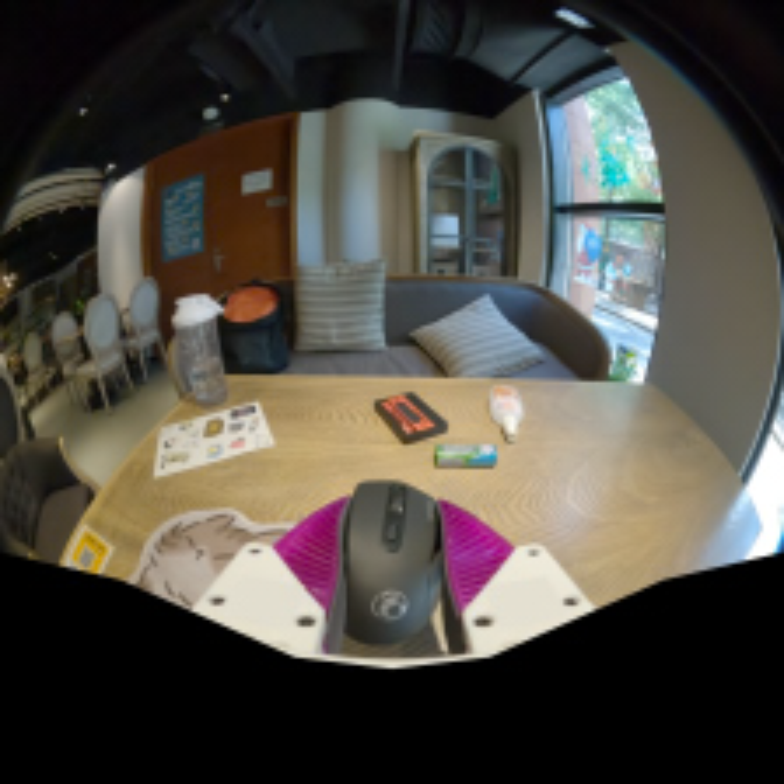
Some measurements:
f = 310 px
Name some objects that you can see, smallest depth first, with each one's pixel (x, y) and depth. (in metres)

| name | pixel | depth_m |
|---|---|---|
| green battery | [449, 456] | 0.408 |
| white sticker sheet | [232, 432] | 0.475 |
| black and red cassette | [407, 418] | 0.493 |
| clear water bottle | [201, 358] | 0.494 |
| white plastic bottle | [505, 404] | 0.517 |
| black bag | [246, 348] | 1.192 |
| gray sofa | [568, 341] | 1.238 |
| striped pillow | [474, 341] | 1.241 |
| striped pillow | [341, 306] | 1.350 |
| white chair | [145, 302] | 2.162 |

